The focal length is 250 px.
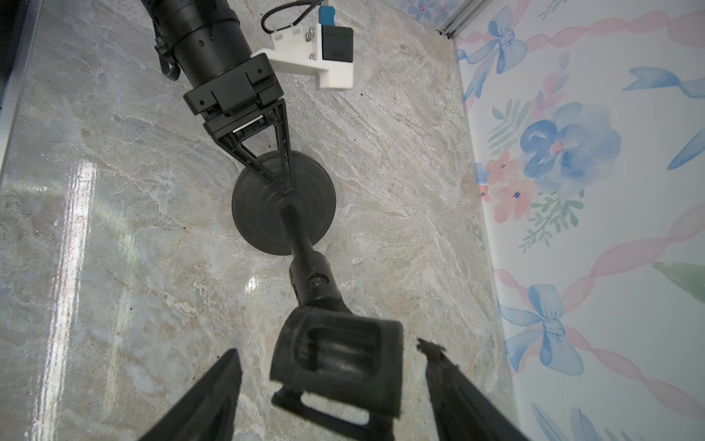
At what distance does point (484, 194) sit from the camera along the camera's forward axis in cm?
57.6

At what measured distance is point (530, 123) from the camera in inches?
19.75

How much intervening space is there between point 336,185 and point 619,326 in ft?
1.603

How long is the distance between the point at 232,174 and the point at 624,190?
0.589 metres

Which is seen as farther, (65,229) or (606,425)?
(606,425)

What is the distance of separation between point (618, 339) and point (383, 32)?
651mm

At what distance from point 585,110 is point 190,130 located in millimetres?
632

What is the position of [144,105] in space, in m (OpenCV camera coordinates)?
(-0.227, -0.127, 0.290)

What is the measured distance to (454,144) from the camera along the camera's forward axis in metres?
0.549

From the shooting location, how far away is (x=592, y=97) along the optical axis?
0.420m

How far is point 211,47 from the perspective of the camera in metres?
0.180

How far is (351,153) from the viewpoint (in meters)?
0.415

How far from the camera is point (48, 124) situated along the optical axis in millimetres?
248

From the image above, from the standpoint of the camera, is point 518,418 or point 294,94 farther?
point 518,418

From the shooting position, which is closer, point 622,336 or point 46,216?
point 46,216

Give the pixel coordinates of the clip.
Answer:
[340, 354]

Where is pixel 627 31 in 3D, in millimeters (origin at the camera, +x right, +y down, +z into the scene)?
(457, -277, 387)

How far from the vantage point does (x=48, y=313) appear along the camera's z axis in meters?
0.224
